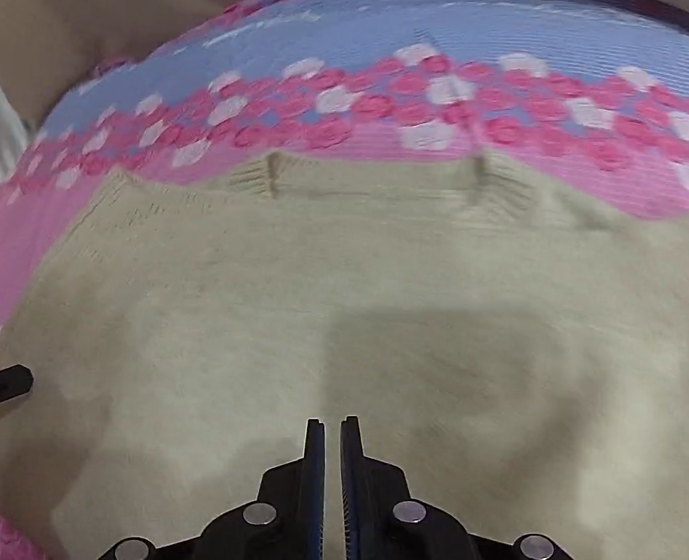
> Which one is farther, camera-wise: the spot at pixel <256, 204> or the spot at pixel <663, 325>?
spot at pixel <256, 204>
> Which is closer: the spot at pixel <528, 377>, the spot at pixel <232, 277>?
spot at pixel <528, 377>
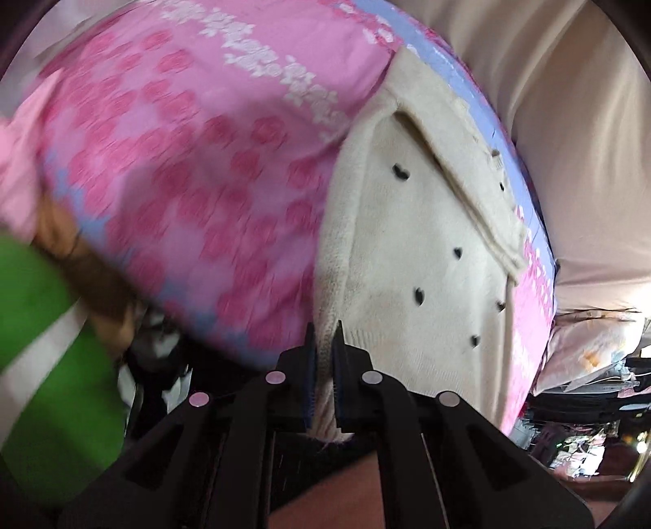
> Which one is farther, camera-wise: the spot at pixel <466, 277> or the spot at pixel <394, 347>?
spot at pixel <466, 277>
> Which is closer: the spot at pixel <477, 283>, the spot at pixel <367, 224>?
spot at pixel <367, 224>
